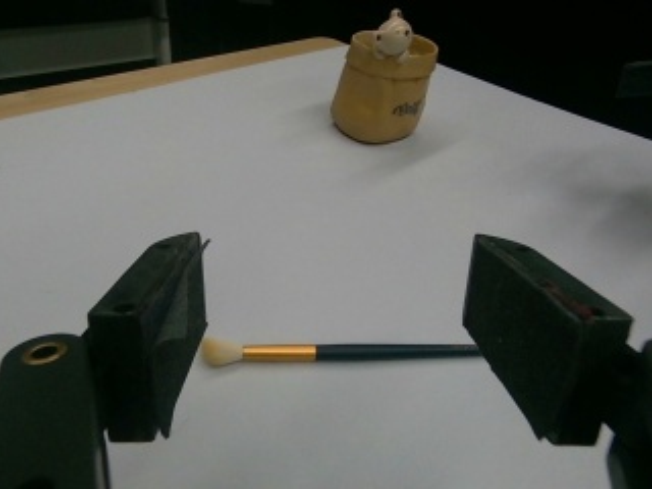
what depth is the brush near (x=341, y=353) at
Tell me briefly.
221 millimetres or so.
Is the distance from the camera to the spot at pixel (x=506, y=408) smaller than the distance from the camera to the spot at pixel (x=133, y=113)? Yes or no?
Yes
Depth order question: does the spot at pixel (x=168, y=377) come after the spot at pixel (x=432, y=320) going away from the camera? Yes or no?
No
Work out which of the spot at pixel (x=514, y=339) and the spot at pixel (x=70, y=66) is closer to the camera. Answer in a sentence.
The spot at pixel (x=514, y=339) is in front.
